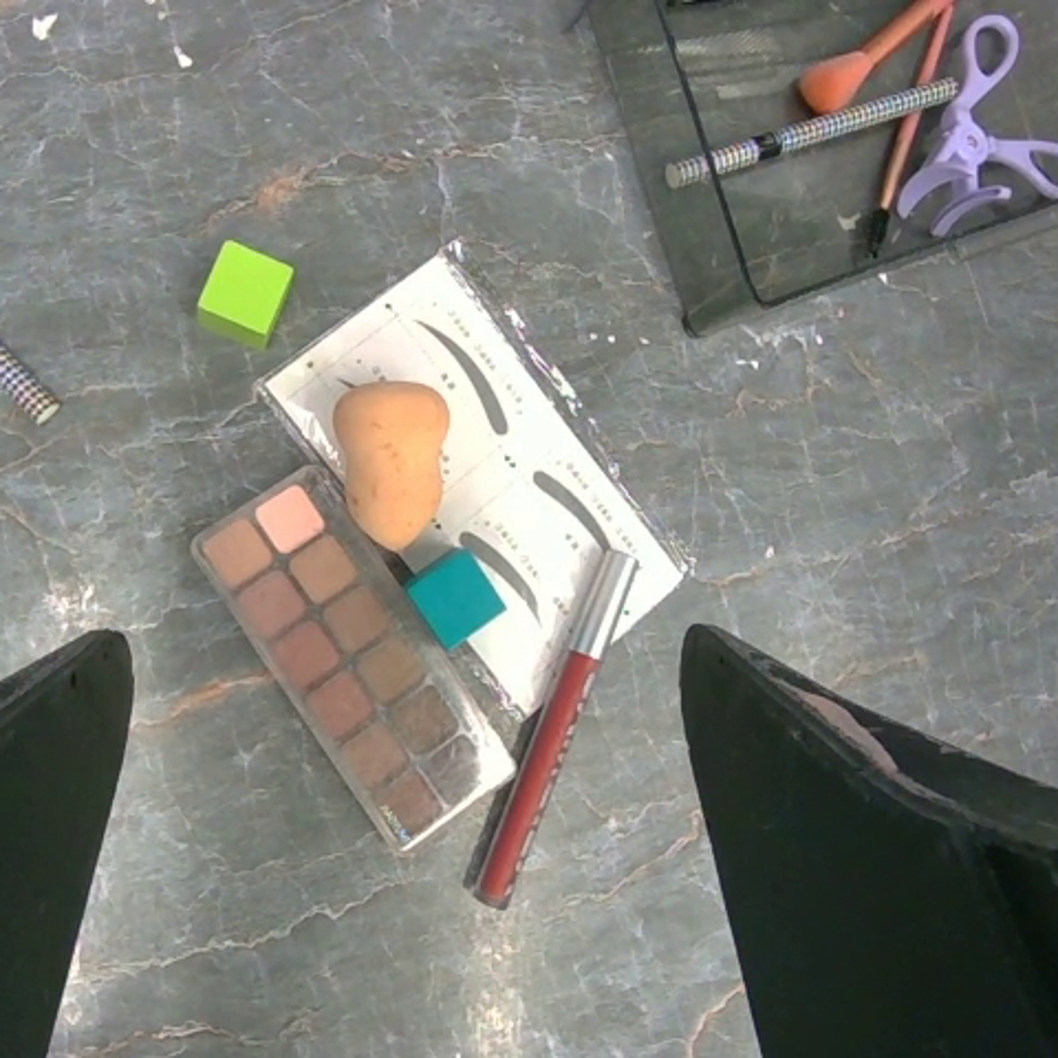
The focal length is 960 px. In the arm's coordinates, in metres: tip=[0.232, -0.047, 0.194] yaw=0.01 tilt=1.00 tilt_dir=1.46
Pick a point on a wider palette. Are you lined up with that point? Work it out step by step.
Wider palette: pixel (318, 600)
Going straight down, the gripper lands at: (303, 641)
Gap right in the picture: about 0.004 m
Gap up in the picture: about 0.014 m
Picture right, in the arm's axes = (cos(yaw), sin(yaw)) = (cos(0.01), sin(0.01)) = (1.000, 0.010)
Picture up, in the arm's axes = (-sin(yaw), cos(yaw)) = (-0.010, 1.000)
Move = gap right * picture right + gap up * picture up = 0.004 * (1.000, 0.010) + 0.014 * (-0.010, 1.000) = (0.004, 0.014) m
Target = tip + move = (0.232, -0.047) + (0.004, 0.014) = (0.236, -0.033) m
Length of the move = sqrt(0.004^2 + 0.014^2) = 0.015 m
Lined up (within 0.02 m)? 0.015 < 0.02, so yes
